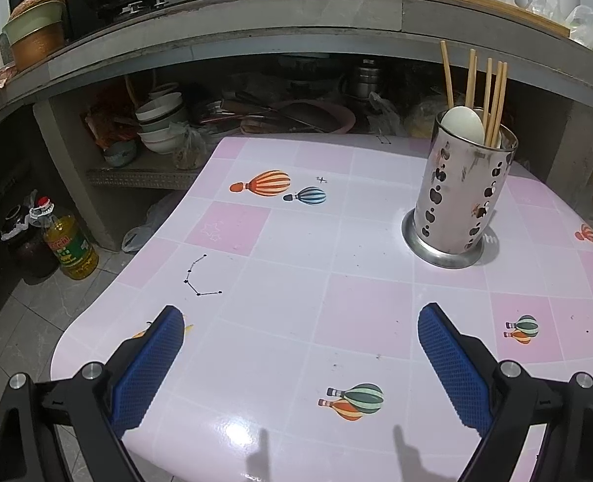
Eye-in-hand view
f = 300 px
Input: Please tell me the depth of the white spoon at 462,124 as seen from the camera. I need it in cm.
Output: about 24.5 centimeters
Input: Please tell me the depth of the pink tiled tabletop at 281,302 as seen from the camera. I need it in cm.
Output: about 32.3 centimeters
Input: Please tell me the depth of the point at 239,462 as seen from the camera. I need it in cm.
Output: about 19.5 centimeters
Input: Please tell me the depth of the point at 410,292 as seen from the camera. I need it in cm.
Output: about 32.1 centimeters
